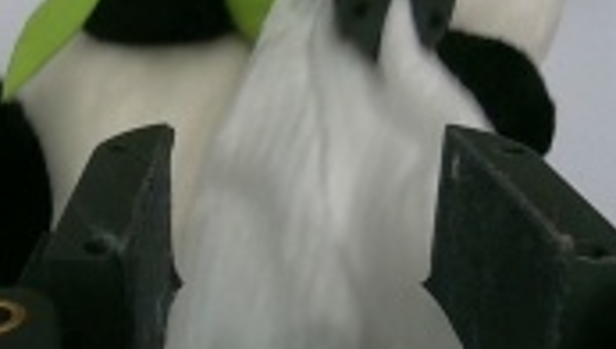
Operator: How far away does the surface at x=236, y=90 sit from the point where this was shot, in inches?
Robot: Approximately 7.0 in
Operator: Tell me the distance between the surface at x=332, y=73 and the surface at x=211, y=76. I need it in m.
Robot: Approximately 0.033 m
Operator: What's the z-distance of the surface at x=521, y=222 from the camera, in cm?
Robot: Approximately 8.3 cm
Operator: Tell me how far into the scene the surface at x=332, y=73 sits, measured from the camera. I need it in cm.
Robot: Approximately 16.0 cm
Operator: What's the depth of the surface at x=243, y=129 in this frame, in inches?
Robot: Approximately 6.2 in
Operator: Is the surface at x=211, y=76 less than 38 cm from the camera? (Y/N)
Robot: Y
